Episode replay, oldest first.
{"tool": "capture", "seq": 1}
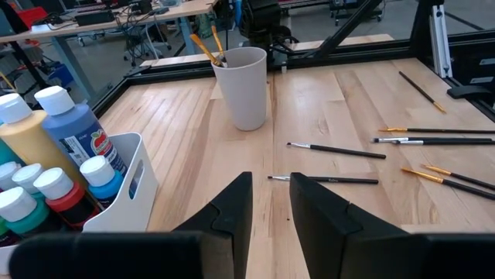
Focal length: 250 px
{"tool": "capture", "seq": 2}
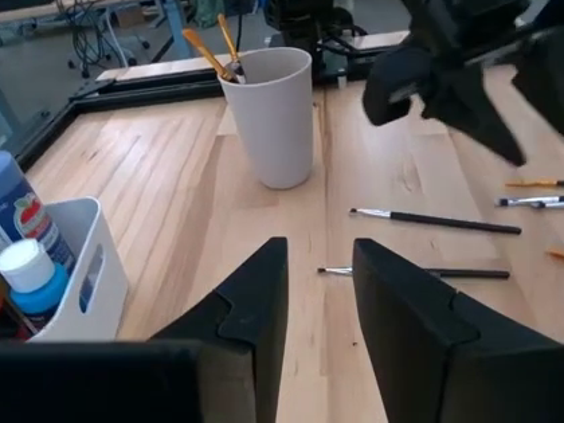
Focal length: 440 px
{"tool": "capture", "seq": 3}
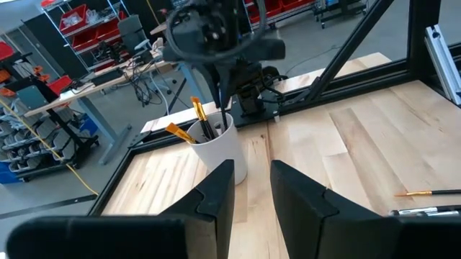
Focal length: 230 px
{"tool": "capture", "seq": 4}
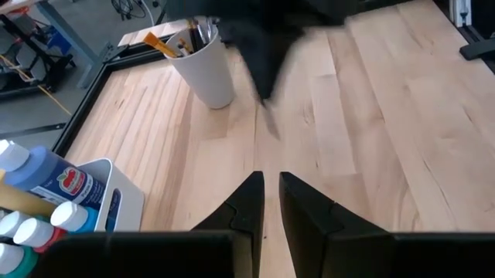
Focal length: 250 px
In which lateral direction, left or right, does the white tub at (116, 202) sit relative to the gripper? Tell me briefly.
From what I can see, left.
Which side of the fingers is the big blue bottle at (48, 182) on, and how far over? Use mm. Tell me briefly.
Maybe 232mm left.
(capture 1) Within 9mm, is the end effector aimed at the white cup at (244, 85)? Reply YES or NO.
NO
